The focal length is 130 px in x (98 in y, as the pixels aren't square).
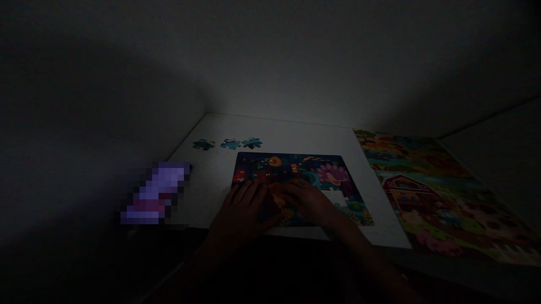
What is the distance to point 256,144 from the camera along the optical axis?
0.41 metres

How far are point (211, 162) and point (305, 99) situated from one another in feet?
1.47

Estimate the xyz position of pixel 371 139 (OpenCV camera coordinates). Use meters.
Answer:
(0.374, -0.065, 0.477)

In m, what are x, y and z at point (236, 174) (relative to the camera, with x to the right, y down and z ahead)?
(-0.079, 0.075, 0.331)

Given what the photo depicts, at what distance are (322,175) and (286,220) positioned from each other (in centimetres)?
17.0

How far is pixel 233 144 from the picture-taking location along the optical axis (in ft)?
1.32

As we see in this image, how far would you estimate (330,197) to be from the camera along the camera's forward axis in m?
0.31

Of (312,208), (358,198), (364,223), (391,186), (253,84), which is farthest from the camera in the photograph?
(253,84)

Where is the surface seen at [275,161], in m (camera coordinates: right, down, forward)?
(0.021, 0.033, 0.368)

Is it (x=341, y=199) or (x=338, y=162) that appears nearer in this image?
(x=341, y=199)

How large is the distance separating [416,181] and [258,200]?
449 millimetres

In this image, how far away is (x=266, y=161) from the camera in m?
0.37

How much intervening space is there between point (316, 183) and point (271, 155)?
0.15m

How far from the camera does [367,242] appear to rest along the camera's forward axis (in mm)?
229

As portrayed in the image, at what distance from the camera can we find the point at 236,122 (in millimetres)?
468

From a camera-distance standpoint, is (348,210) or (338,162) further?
(338,162)

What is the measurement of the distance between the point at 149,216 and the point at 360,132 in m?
0.70

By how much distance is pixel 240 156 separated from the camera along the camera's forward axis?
372mm

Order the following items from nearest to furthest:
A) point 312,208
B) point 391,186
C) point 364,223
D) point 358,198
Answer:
point 312,208 < point 364,223 < point 358,198 < point 391,186

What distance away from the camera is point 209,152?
1.226ft

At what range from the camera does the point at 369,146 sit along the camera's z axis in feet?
1.47

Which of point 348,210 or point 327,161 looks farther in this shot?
point 327,161

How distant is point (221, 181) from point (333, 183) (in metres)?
0.28
